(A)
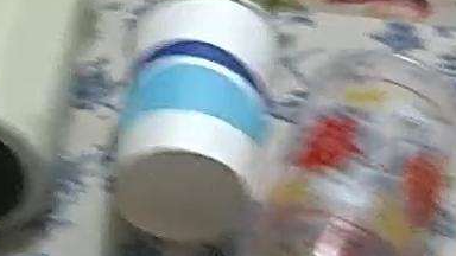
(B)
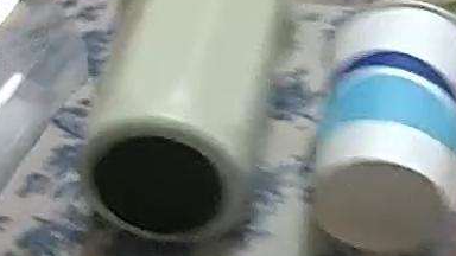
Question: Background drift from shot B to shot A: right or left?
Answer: left

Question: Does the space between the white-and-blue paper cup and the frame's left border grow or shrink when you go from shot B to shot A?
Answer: shrink

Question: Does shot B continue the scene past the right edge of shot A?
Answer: no

